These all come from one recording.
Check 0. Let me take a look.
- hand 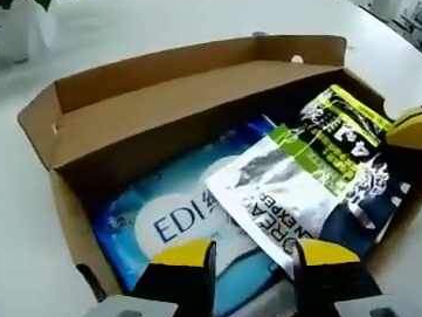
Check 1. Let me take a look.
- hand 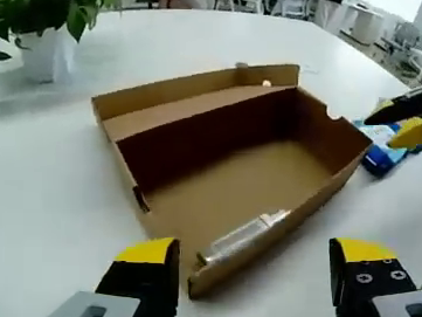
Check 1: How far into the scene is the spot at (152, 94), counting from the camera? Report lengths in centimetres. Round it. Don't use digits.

forty centimetres

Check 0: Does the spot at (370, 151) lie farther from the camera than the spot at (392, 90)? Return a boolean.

false

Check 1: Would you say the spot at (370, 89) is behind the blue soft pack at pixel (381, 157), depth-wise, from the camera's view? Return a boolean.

true

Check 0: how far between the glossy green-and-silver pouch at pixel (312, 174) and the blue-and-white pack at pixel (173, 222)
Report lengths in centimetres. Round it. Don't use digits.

eleven centimetres

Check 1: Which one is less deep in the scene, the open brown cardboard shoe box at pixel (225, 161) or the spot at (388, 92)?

the open brown cardboard shoe box at pixel (225, 161)

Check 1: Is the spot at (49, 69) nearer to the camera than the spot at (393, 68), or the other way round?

the spot at (49, 69)

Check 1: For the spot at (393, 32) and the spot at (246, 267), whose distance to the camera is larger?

the spot at (393, 32)

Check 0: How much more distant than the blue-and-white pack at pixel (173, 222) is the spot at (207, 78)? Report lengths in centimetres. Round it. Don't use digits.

eleven centimetres

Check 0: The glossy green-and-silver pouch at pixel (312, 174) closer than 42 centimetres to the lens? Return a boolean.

true

